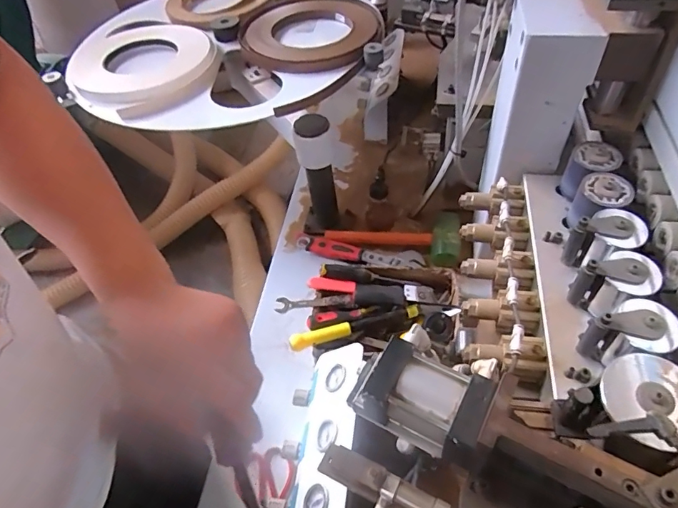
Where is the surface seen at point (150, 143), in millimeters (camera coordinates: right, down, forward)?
(-853, -501, 2138)

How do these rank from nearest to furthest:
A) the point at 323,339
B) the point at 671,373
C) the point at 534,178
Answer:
the point at 671,373 < the point at 534,178 < the point at 323,339

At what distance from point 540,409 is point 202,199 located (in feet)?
5.595

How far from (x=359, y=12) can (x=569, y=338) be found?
928mm

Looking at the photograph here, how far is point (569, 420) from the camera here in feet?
1.634

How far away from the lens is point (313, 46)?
1.027 m

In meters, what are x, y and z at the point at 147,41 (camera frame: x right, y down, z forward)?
(-0.444, -0.495, 1.096)

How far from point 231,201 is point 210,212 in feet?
0.318

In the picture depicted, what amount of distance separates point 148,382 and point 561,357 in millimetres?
465

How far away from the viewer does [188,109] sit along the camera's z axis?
93.0 centimetres

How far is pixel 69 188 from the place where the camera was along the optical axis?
40.8 cm

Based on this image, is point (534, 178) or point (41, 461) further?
point (534, 178)

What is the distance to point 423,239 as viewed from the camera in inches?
40.94

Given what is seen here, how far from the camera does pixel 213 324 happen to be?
0.394 m

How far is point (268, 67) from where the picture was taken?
3.422ft

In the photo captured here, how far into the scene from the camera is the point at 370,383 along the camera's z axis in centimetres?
47.3

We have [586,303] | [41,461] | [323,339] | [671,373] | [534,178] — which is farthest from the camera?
[323,339]

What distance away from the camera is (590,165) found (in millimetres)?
654

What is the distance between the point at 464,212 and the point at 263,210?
1103 mm

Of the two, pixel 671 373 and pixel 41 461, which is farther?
pixel 671 373

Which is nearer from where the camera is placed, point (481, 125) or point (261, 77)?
point (481, 125)

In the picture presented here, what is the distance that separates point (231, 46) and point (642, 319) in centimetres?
101.7

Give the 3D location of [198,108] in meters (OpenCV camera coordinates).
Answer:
(-0.277, -0.289, 0.930)
